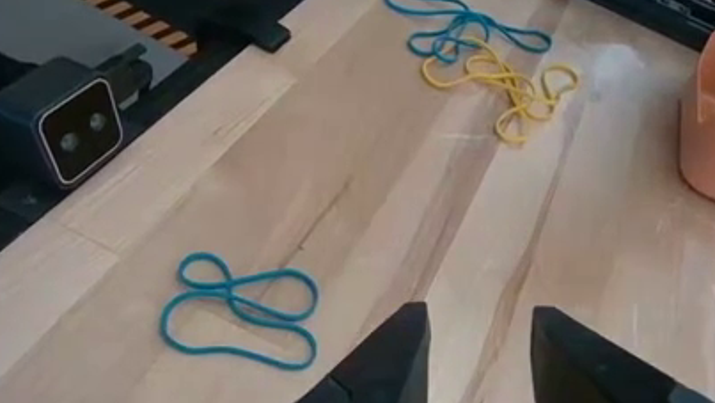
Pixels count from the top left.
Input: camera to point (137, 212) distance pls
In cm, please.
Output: Approx. 31.0 centimetres.
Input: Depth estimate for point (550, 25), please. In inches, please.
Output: Approx. 19.9 inches.
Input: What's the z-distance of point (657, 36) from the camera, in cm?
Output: Approx. 53.2 centimetres.
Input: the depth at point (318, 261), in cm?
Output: Approx. 30.8 centimetres.
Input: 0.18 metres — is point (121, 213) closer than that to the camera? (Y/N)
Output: N.
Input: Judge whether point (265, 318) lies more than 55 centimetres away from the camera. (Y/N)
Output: N.
